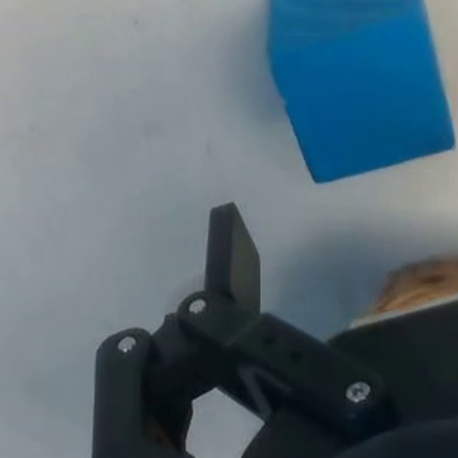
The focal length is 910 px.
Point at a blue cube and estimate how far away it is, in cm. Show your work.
Position in the image: (355, 69)
Endpoints: (277, 86), (432, 46)
Apparent span = sqrt((432 - 277)^2 + (86 - 46)^2) = 160 px
True span ≈ 4.7 cm
Depth = focal length * true span / apparent span = 910 * 4.7 / 160 = 26.7 cm
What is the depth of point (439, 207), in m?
0.36
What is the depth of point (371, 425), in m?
0.14
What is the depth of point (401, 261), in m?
0.38
